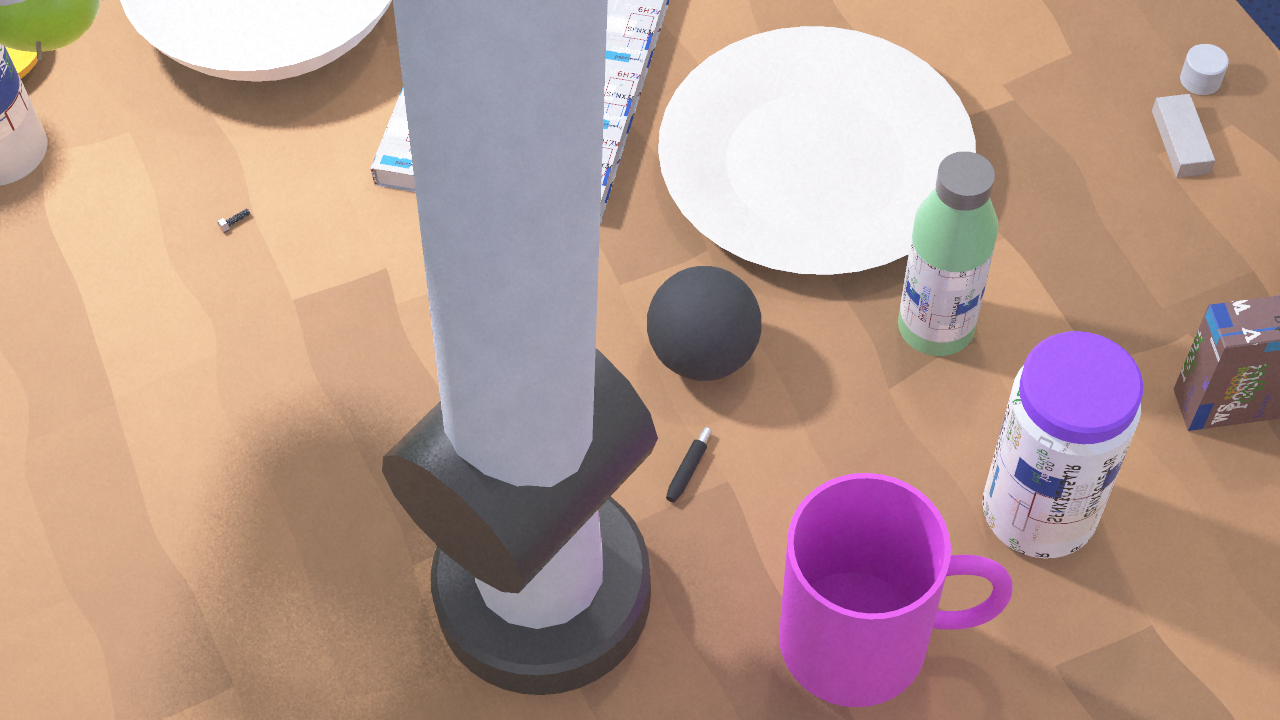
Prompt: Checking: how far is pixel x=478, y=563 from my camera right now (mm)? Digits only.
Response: 876

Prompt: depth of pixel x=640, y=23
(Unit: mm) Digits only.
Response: 1216

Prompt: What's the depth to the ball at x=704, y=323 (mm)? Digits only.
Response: 1037

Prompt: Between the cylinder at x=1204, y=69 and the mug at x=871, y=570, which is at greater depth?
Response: cylinder

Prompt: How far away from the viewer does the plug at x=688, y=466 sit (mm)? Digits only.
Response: 1048

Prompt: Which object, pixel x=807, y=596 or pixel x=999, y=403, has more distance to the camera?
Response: pixel x=999, y=403

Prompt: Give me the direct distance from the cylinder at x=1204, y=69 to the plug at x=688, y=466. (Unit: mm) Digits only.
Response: 433

